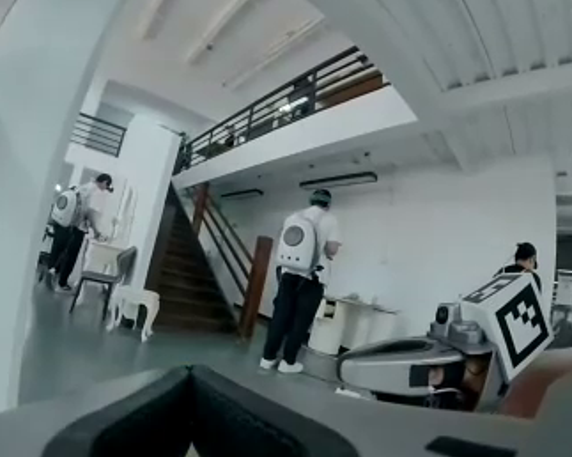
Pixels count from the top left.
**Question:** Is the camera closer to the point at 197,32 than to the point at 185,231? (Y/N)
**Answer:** N.

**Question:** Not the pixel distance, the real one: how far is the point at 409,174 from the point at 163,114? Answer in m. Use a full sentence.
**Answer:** distance from the point at 409,174 to the point at 163,114 is roughly 4.8 m

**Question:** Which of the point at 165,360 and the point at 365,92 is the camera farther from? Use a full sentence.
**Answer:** Of the point at 165,360 and the point at 365,92, the camera is farther from the point at 365,92.

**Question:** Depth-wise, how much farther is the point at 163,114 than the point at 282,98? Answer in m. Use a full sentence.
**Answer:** Depth-wise, the point at 163,114 exceeds the point at 282,98 by 1.1 m.

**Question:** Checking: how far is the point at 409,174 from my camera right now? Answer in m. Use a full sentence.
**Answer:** The point at 409,174 lies at roughly 3.8 m from the camera.

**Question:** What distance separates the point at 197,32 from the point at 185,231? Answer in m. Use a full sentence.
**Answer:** Measured in 3D, the distance from the point at 197,32 to the point at 185,231 is 4.1 m.

